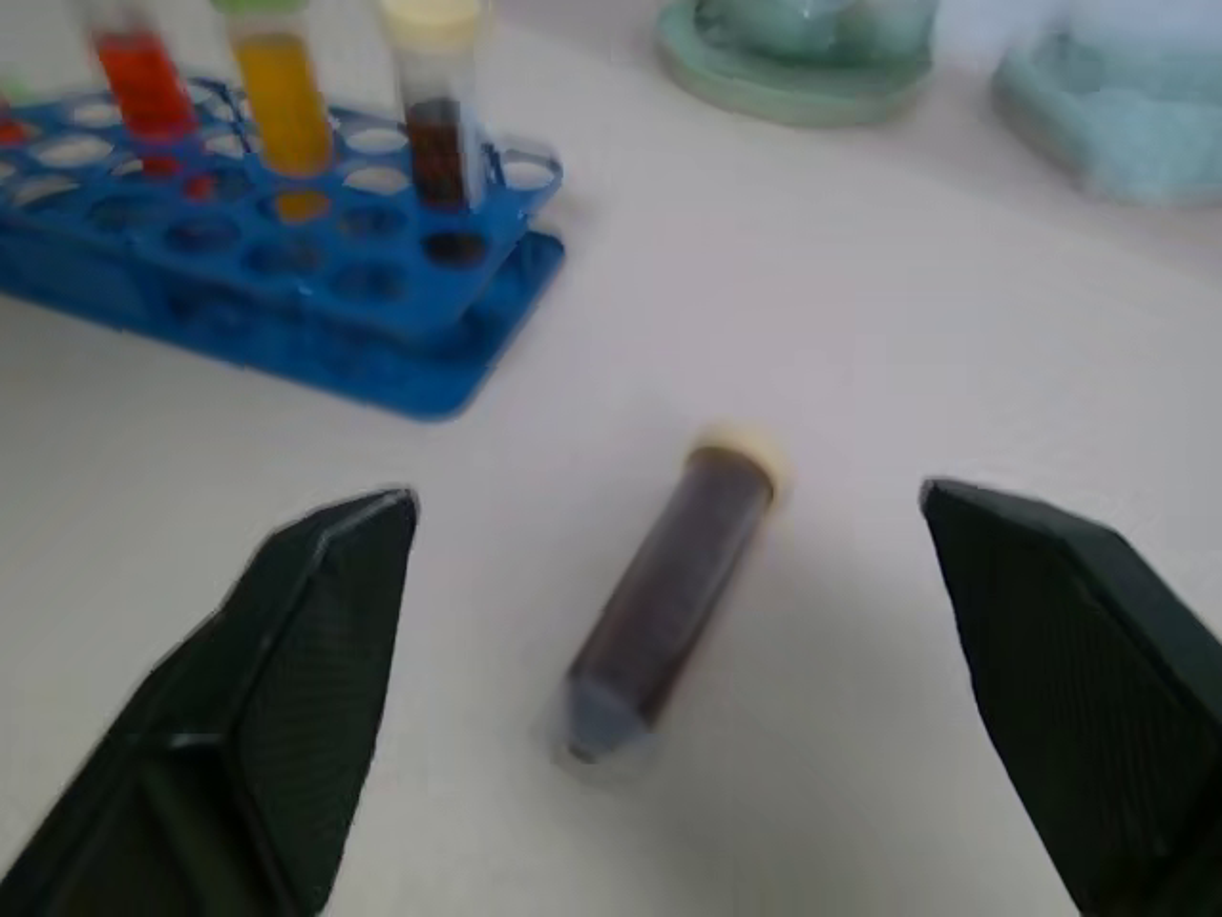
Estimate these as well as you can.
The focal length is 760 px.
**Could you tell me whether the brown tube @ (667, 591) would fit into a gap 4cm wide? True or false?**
true

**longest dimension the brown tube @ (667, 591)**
about 10.3cm

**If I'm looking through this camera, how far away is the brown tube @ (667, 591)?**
about 20.2cm

